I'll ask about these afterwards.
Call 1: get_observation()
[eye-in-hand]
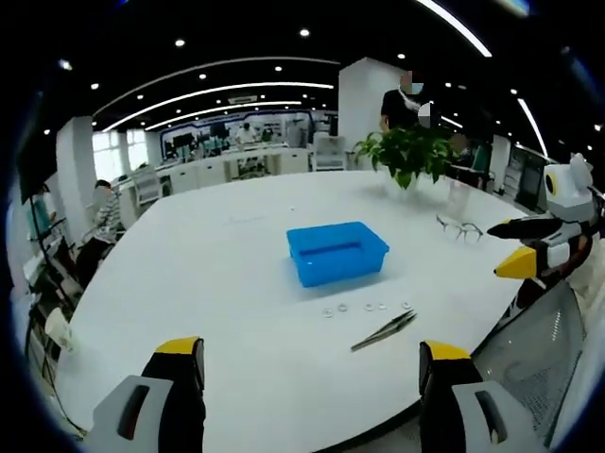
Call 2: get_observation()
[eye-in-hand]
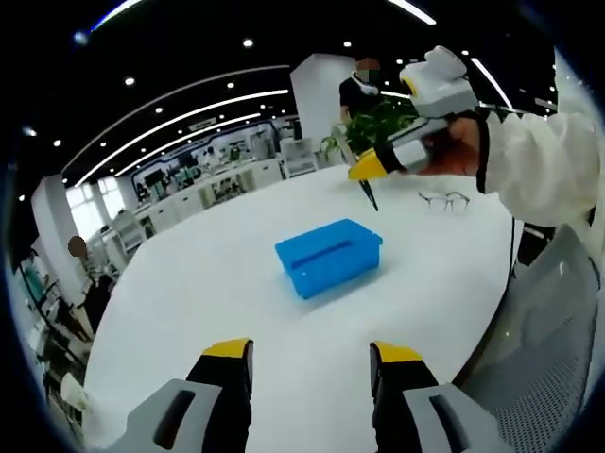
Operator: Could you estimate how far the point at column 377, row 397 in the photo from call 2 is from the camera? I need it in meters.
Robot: 0.07
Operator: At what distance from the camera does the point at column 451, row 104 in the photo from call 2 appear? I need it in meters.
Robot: 0.12
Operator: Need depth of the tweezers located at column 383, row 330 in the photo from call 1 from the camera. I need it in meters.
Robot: 0.25
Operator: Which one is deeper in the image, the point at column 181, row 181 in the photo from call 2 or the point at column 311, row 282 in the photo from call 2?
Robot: point at column 181, row 181 in the photo from call 2
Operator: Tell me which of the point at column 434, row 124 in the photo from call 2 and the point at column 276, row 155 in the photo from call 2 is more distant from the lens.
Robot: point at column 276, row 155 in the photo from call 2
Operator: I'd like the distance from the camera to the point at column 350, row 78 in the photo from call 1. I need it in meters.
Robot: 2.56
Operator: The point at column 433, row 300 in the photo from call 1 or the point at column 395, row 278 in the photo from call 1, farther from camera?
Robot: point at column 395, row 278 in the photo from call 1
